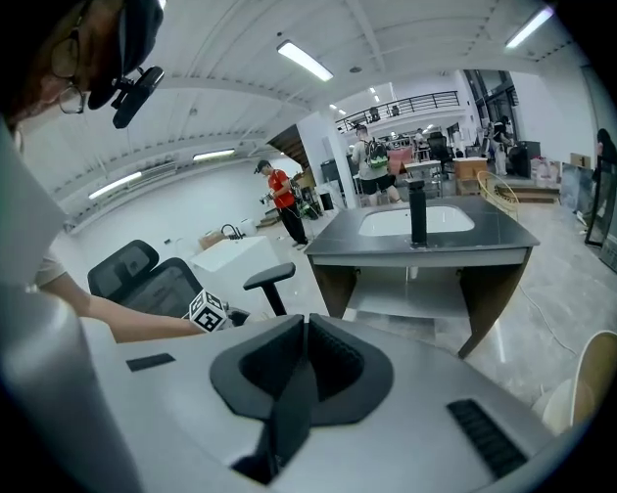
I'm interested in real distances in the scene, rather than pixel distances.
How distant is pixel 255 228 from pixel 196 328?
5.327m

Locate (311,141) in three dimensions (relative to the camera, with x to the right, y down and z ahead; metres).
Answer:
(0.097, -3.158, 3.898)

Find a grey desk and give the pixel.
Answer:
(427, 235)

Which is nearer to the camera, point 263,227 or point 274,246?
point 274,246

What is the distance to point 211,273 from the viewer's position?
1374mm

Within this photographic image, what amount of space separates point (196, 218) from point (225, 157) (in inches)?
86.58

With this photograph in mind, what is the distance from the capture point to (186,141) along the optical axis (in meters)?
2.294

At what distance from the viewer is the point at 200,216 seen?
400.4cm

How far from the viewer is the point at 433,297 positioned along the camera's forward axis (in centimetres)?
71.5

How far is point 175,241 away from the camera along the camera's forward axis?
346.9 centimetres

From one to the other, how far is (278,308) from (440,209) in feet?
2.868

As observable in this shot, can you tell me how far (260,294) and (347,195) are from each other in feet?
10.173

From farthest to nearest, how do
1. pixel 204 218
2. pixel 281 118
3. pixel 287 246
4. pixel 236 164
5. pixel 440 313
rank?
pixel 236 164 > pixel 204 218 > pixel 281 118 > pixel 287 246 > pixel 440 313

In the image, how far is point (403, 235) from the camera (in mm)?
438

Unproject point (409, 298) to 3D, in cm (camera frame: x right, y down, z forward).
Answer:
(62.3, 32.6, 78.7)

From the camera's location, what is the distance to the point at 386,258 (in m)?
0.426

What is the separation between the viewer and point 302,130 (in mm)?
3560

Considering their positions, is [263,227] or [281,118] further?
[263,227]
